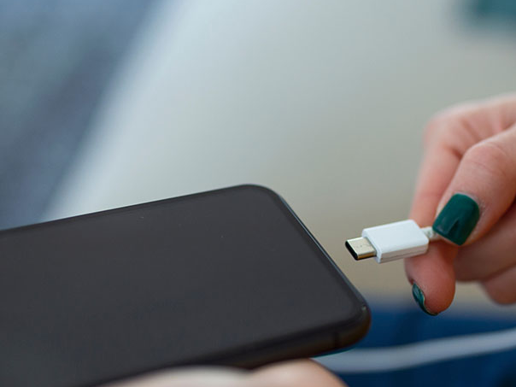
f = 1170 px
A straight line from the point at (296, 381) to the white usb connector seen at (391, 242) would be eight centimetres long.
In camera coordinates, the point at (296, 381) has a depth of forty centimetres.
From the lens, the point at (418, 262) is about forty-six centimetres away.
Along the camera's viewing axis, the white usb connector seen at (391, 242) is forty-five centimetres out.
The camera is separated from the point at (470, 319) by sixty-seven centimetres.
